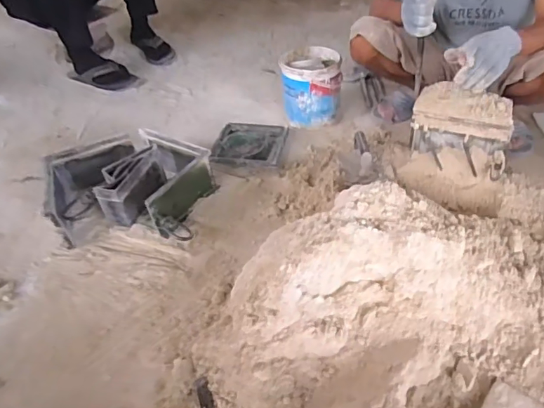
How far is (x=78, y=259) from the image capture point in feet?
3.637

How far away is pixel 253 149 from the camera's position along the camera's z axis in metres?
1.299

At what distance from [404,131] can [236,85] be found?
59.8 centimetres

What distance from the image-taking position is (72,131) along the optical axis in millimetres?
1500

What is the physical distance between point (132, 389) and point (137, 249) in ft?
1.083

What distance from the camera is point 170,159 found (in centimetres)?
125.9

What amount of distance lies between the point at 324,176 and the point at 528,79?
532mm

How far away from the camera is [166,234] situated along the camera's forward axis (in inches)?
43.38

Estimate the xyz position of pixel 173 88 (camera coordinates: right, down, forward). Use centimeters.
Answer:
(-32.0, -38.0, 163.0)

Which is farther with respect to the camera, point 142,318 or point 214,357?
point 142,318

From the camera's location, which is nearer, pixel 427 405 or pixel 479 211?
pixel 427 405

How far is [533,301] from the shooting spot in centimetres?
82.8

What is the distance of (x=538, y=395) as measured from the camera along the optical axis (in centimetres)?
75.4

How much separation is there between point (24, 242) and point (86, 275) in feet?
0.821

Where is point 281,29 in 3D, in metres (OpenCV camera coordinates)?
(0.047, -0.695, 1.918)

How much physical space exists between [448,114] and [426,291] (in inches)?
17.78

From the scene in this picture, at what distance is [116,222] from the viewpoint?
3.726 feet

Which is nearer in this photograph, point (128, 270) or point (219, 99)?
point (128, 270)

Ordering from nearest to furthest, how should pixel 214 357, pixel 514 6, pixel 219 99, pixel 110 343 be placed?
1. pixel 214 357
2. pixel 110 343
3. pixel 514 6
4. pixel 219 99

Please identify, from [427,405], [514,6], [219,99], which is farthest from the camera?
[219,99]

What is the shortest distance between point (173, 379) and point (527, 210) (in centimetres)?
85.2

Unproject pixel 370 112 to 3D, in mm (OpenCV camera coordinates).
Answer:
(299, -274, 1406)

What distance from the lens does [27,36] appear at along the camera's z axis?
193.2cm
